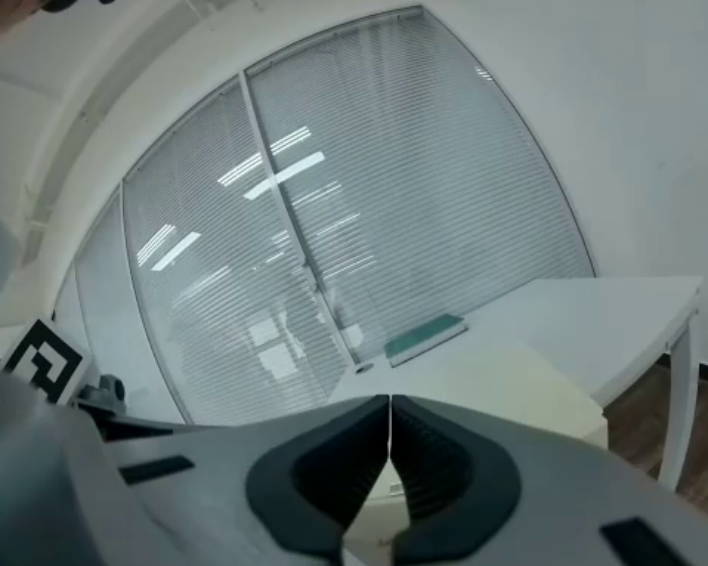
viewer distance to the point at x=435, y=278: 0.765 m
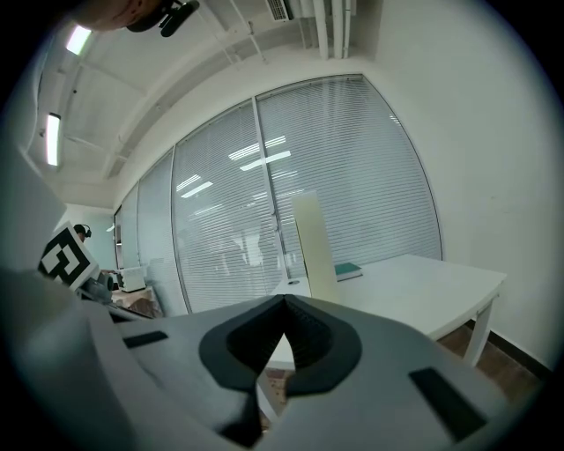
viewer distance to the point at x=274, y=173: 0.884 m
